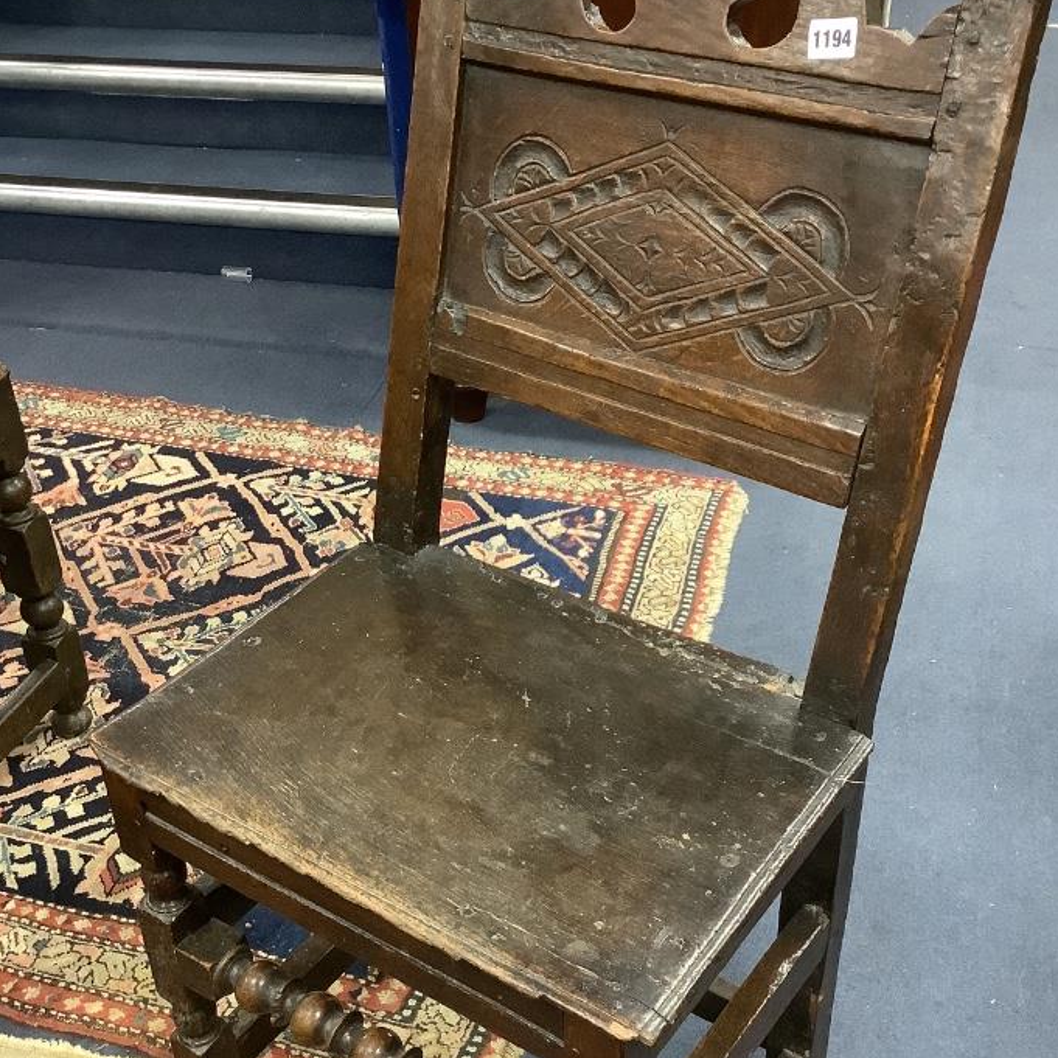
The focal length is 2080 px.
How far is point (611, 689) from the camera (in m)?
1.443
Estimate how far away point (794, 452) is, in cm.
137.5
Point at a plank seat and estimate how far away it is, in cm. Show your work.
Pixel: (499, 776)
Edge pixels: (148, 699), (803, 839)
Size in pixels = √((803 - 148)² + (839 - 699)²) = 670 px
True size ≈ 44.4 cm
Distance from the camera = focal length · true size / size in pixels = 2080 · 44.4 / 670 = 137.8 cm
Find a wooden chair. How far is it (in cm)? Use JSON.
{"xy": [555, 707], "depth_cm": 142.6}
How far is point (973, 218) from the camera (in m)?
1.263
